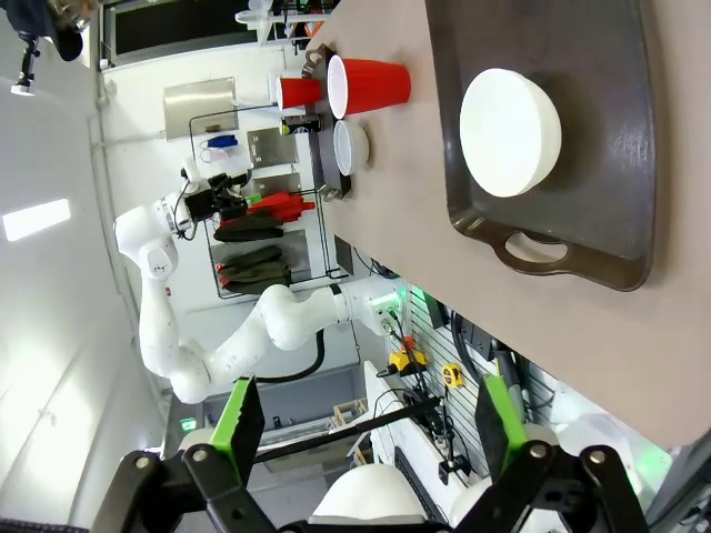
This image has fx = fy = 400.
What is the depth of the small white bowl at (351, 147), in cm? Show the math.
Actual size ≈ 10.1 cm
Edges: (351, 122), (351, 173)
Size in pixels = 173 − 122 = 51 px
Distance = focal length × actual size / size in pixels = 400 × 10.1 / 51 = 79.2 cm
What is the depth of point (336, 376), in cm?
529.9
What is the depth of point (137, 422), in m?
3.42
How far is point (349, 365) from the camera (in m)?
5.44
